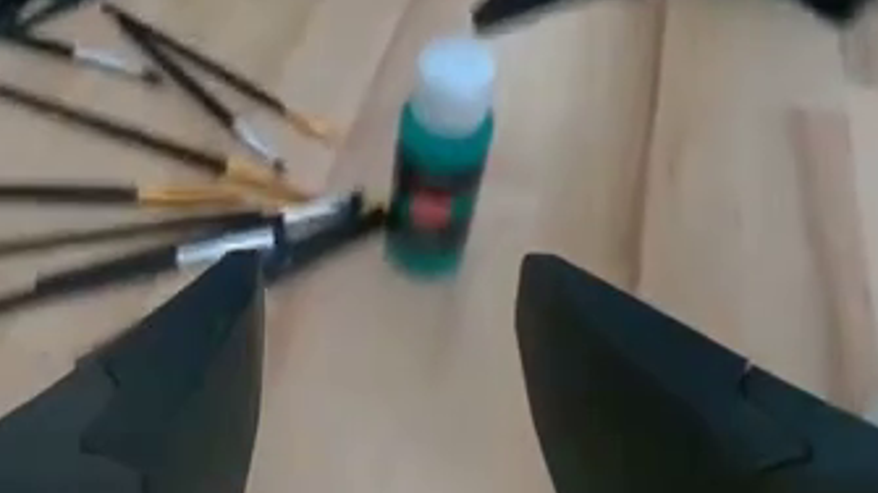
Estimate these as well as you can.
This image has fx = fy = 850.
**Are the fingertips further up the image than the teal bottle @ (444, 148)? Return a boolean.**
false

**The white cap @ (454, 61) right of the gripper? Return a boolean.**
true

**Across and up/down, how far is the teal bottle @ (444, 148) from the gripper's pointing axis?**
right 3.1 centimetres, then down 3.3 centimetres

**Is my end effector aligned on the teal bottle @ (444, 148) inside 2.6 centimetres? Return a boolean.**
false

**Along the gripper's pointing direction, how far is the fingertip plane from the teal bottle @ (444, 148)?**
18.9 centimetres

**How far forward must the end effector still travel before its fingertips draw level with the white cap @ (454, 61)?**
18.9 centimetres

